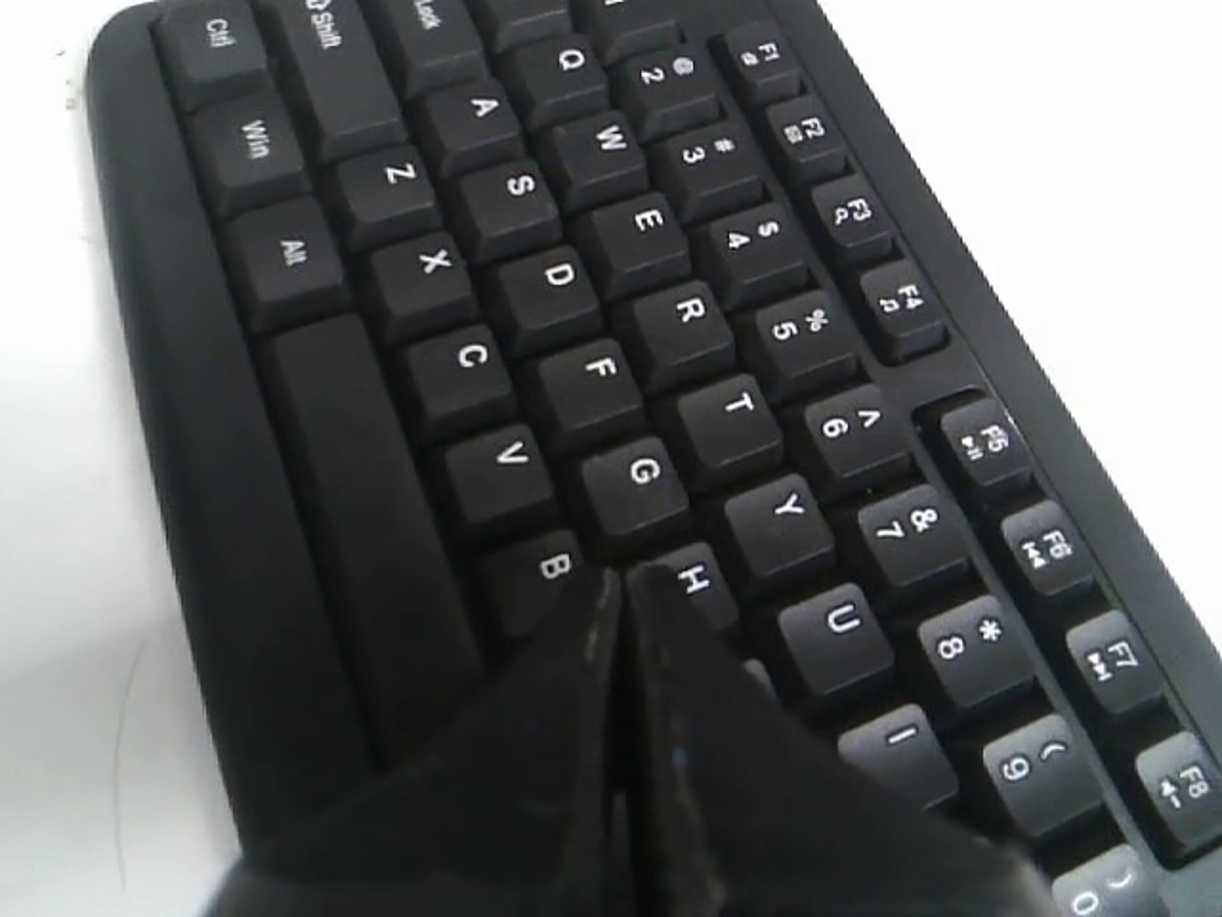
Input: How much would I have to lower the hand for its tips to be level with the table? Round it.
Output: The tips are 4 cm up.
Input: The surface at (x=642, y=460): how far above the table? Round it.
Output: It's 2 cm up.
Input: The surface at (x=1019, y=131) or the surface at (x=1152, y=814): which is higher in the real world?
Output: It's the surface at (x=1152, y=814).
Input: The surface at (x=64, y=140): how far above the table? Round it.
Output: It's 0 cm up.
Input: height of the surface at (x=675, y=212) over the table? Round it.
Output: Its height is 2 cm.
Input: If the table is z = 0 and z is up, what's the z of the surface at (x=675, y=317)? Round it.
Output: It's 2 cm up.
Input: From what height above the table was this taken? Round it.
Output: It's 16 cm up.
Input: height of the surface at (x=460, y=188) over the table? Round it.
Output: Its height is 2 cm.
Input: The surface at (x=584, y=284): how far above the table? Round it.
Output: It's 2 cm up.
